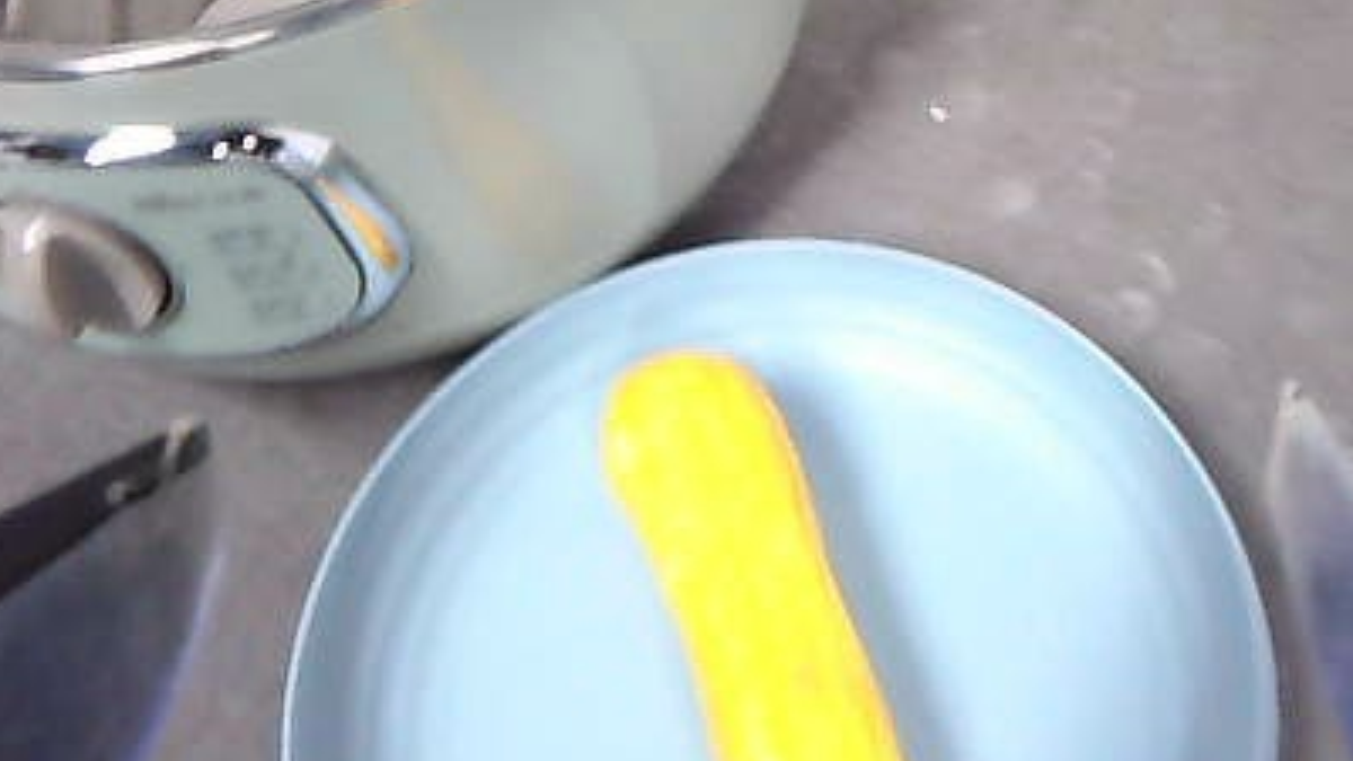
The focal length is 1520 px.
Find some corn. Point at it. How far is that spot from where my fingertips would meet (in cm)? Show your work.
Where the fingertips would meet: at (759, 465), depth ≈ 13.4 cm
Corn: at (766, 613), depth ≈ 30.2 cm
Ahead = object depth - fingertip depth = 30.2 - 13.4 = 16.8 cm
Right of the fingertips ≈ 0.1 cm
Down from the fingertips ≈ 6.2 cm
Total distance = √(ahead² + right² + down²) = √(16.8² + 0.1² + 6.2²) = 17.9 cm
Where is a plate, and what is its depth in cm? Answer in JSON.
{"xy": [1073, 552], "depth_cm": 33.5}
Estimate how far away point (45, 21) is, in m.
0.403
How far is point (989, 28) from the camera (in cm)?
43.7
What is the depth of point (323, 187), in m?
0.303
